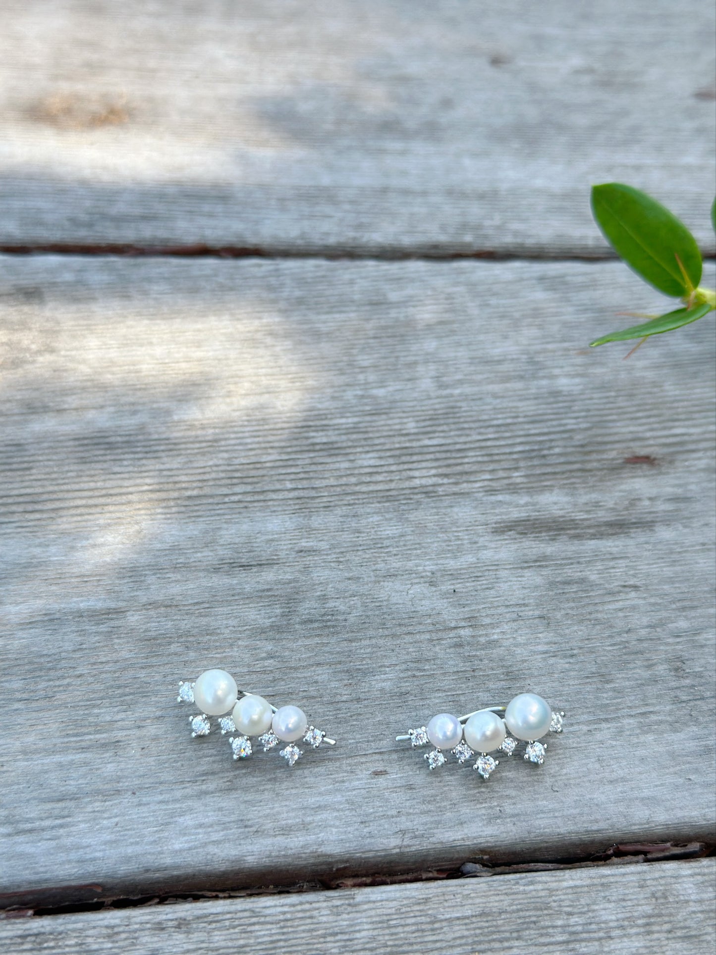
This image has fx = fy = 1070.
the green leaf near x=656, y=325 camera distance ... 149 millimetres.
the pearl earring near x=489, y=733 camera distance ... 151 millimetres.
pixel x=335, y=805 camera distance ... 146 millimetres.
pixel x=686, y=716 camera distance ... 153 millimetres.
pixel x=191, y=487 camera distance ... 172 millimetres.
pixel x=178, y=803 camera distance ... 145 millimetres.
